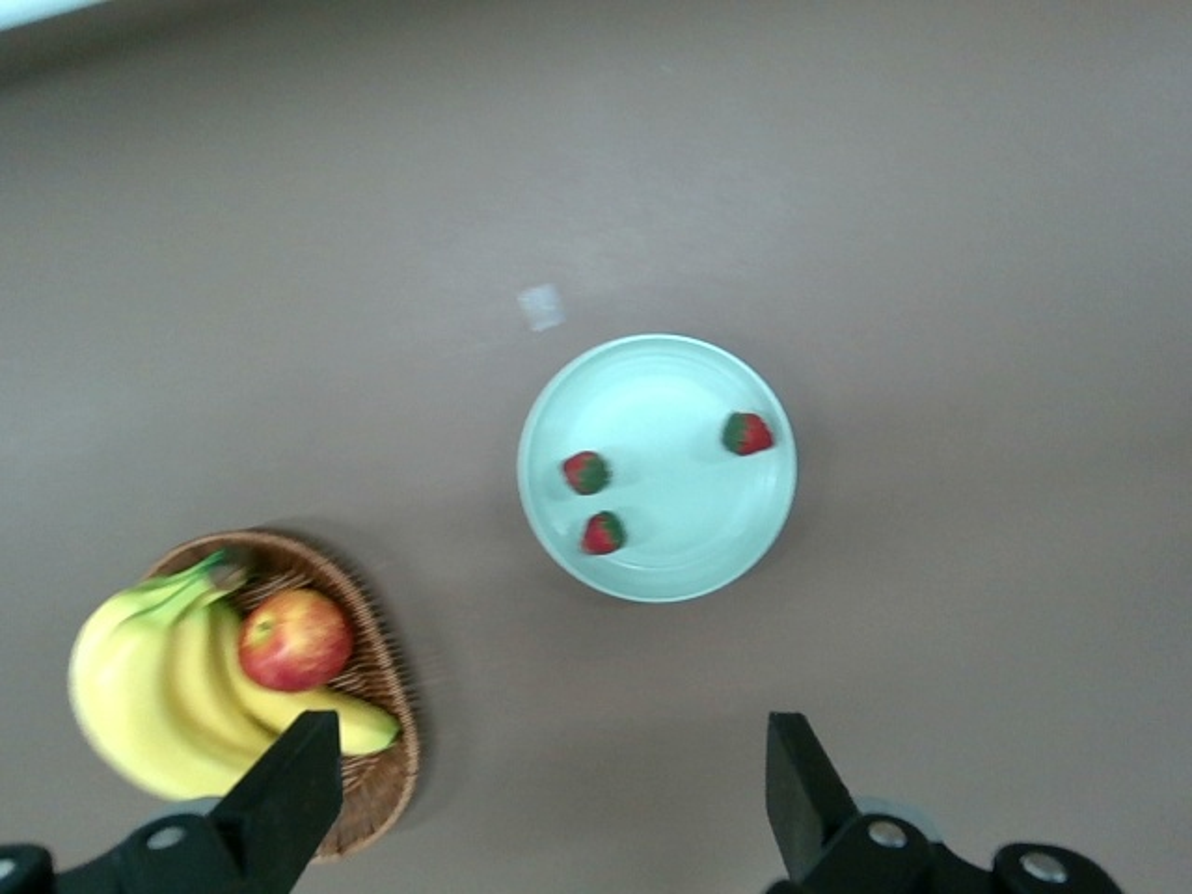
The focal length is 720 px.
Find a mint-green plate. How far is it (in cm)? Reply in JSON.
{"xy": [647, 401], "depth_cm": 53.4}
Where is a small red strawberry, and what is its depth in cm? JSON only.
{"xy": [747, 436], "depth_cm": 51.1}
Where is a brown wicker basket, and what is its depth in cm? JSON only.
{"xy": [287, 559], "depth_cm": 54.4}
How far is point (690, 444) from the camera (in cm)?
53.7
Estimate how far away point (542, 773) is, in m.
0.589
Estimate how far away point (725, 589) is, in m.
0.558
